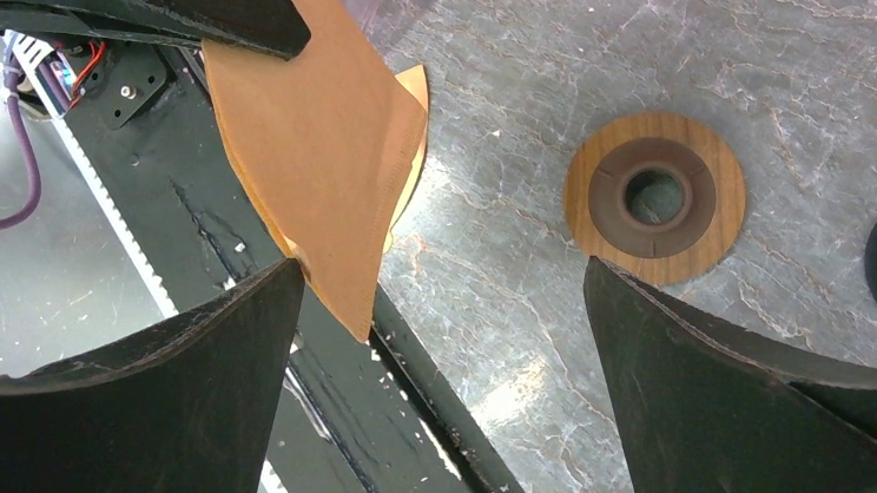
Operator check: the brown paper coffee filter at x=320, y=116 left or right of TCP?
Left
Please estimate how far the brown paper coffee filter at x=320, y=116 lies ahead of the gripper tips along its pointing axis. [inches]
2.1 inches
